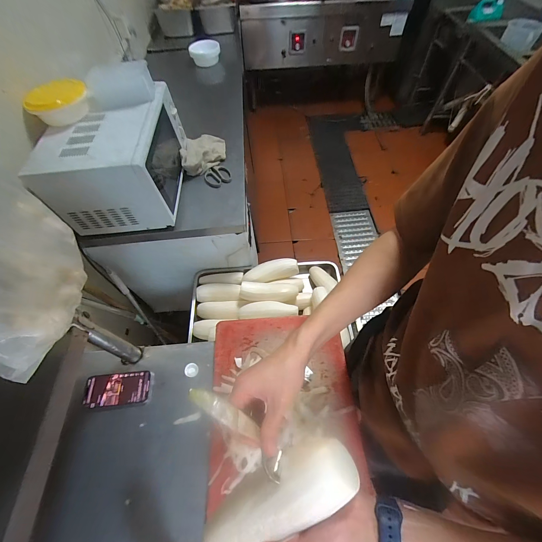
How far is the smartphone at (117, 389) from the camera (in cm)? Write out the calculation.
Edges: (84, 394), (150, 386)
Real size parallel to the image plane: about 15.2 cm
Size in pixels = sqrt((150 - 84)^2 + (394 - 386)^2) = 66 px
Focal length: about 260 px
Distance from the camera = focal length * real size / size in pixels = 260 * 15.2 / 66 = 59.9 cm
